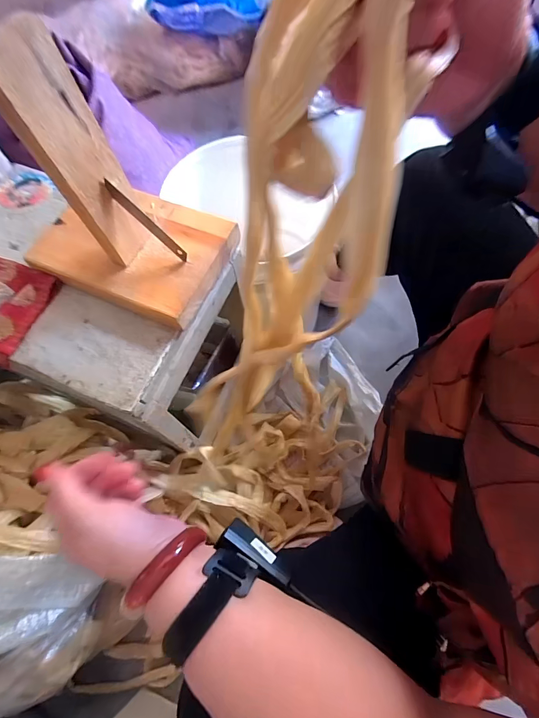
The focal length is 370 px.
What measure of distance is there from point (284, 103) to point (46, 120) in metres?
0.21

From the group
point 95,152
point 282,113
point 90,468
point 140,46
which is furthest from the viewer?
point 140,46

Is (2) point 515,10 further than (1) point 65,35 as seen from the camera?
No

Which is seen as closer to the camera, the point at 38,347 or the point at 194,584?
the point at 194,584

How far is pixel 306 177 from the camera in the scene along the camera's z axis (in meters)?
0.21

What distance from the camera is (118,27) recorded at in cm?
132.9

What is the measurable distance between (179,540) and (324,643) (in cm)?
12.0

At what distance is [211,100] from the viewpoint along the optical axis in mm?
1331

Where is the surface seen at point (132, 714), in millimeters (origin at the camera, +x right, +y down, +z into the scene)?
(-202, 529, 516)

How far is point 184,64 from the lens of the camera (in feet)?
4.25

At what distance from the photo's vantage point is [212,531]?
0.59 metres

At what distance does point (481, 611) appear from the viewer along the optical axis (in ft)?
0.60

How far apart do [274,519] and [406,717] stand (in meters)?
0.44

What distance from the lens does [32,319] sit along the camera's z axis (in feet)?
1.42

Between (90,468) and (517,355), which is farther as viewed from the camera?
(90,468)

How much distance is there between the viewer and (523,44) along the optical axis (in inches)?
8.18

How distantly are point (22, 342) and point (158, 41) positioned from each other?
1.32m

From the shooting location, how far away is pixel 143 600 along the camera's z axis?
0.785ft

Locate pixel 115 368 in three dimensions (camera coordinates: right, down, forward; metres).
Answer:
(-0.163, 0.013, 0.398)

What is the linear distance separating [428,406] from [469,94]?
0.22 meters

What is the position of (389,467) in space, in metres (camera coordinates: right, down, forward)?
(0.121, 0.110, 0.353)

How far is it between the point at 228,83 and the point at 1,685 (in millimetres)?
1613

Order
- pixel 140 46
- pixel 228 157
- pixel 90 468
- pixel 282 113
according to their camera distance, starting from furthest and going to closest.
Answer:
pixel 140 46
pixel 228 157
pixel 90 468
pixel 282 113
